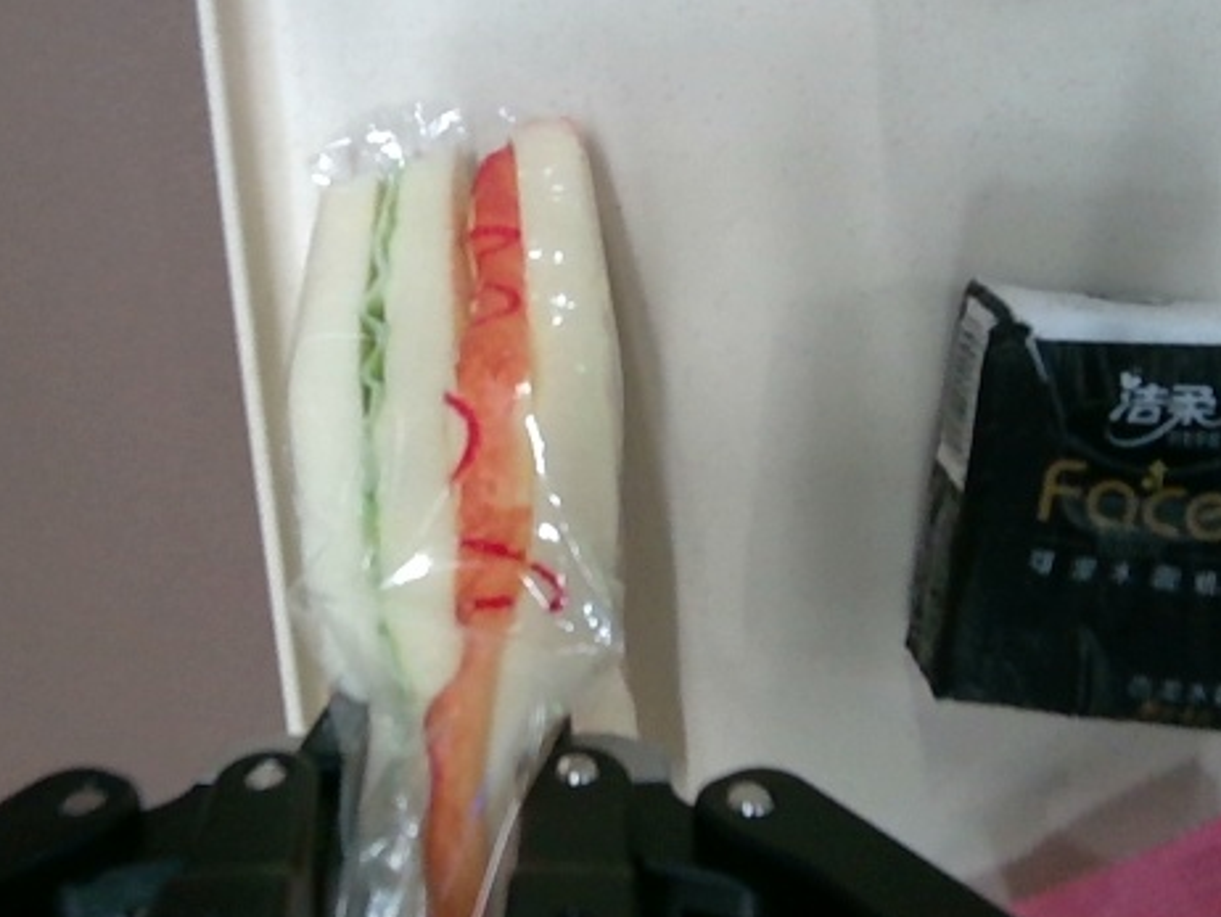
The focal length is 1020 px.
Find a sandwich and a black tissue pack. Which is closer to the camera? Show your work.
Sandwich: at (455, 466), depth ≈ 14.2 cm
Black tissue pack: at (1100, 506), depth ≈ 16.4 cm
Compare the depths: 14.2 < 16.4
Answer: sandwich
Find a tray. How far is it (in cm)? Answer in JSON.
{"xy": [730, 96], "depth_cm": 18.5}
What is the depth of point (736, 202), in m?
0.19
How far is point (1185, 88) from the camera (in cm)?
17.8
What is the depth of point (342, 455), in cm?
14.7
